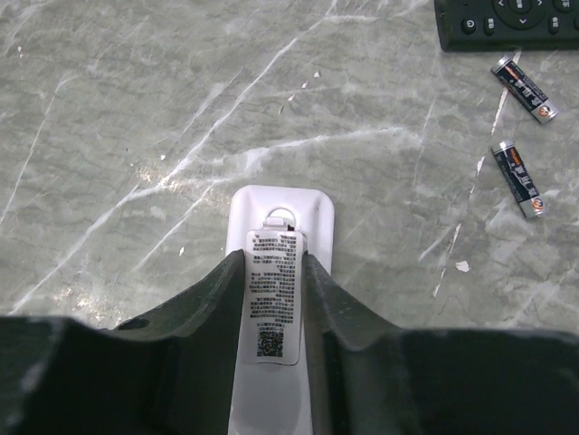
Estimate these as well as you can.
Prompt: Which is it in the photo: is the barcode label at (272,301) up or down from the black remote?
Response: Down.

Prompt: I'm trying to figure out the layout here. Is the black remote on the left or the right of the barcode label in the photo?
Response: Right.

